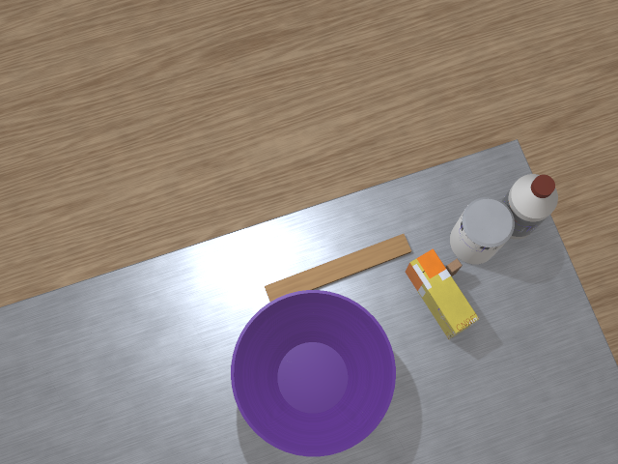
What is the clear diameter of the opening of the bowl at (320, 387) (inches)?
8.5

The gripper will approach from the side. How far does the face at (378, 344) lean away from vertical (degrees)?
31

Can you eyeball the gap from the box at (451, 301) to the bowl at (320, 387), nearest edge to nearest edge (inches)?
3.7

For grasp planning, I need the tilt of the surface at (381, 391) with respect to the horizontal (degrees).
59

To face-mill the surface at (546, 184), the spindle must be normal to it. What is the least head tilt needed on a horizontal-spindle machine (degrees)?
90

